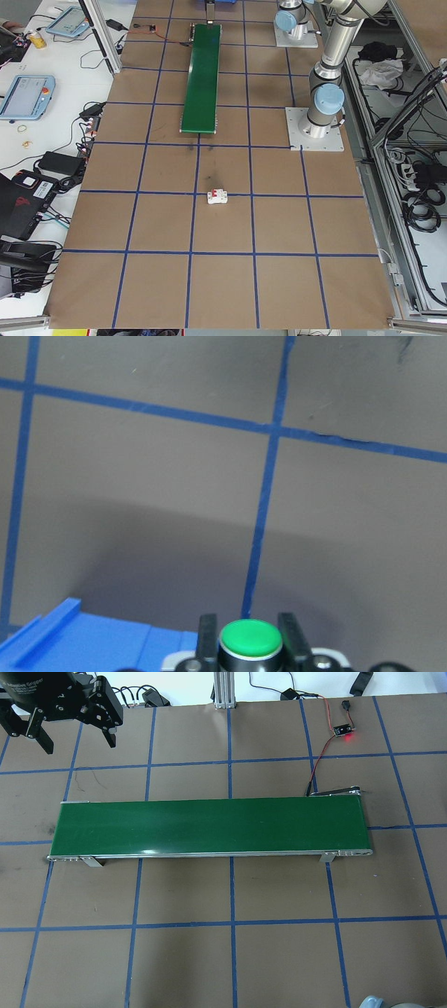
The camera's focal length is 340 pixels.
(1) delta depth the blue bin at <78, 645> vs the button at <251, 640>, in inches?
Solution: 5.7
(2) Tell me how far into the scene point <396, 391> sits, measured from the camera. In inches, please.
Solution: 13.4
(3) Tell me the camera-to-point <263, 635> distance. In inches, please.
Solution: 5.7
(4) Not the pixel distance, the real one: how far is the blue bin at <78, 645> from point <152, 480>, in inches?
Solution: 6.3
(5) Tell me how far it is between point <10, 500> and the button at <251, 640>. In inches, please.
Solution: 11.8
